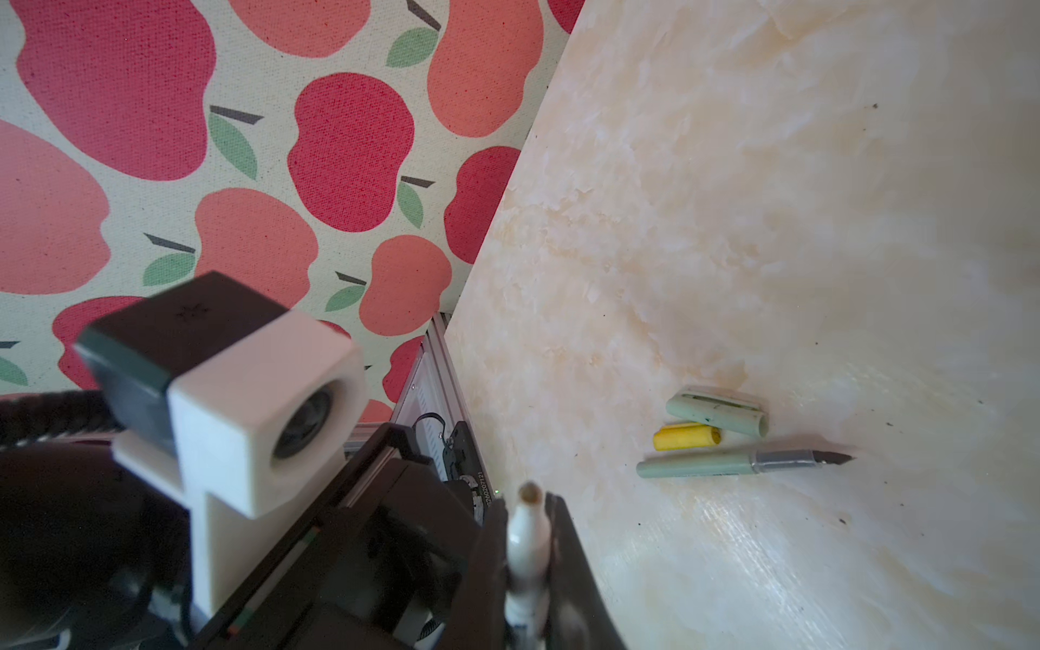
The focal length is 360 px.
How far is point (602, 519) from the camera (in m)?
0.286
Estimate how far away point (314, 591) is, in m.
0.107
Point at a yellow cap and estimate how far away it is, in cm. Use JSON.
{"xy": [688, 434], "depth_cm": 23.2}
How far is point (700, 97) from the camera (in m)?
0.271
